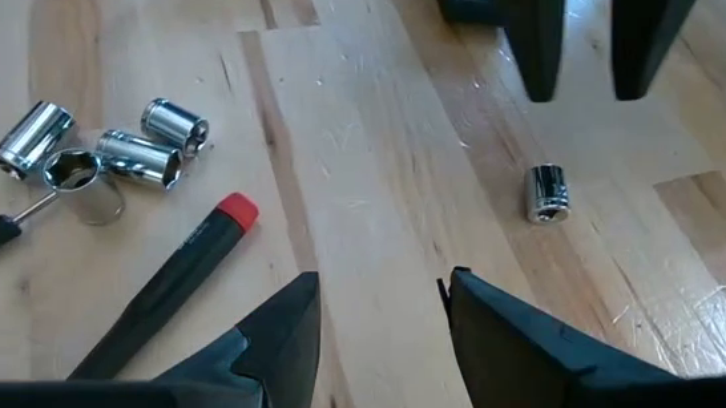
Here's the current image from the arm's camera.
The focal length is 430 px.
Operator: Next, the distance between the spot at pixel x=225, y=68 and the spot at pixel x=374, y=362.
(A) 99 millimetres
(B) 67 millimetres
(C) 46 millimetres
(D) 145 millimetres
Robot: (D) 145 millimetres
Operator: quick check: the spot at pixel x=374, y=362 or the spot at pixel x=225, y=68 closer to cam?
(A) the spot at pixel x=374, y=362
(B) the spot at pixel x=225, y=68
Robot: (A) the spot at pixel x=374, y=362
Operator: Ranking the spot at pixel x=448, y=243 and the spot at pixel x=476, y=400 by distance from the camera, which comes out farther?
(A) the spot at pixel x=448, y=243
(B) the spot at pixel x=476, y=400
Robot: (A) the spot at pixel x=448, y=243
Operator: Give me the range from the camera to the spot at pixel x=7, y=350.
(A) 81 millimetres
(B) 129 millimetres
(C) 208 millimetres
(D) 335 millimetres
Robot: (B) 129 millimetres
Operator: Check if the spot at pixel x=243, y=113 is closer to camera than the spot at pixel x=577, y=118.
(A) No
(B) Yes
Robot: (B) Yes
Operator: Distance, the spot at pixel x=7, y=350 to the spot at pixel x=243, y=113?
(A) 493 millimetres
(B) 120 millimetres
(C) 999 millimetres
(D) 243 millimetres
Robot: (B) 120 millimetres
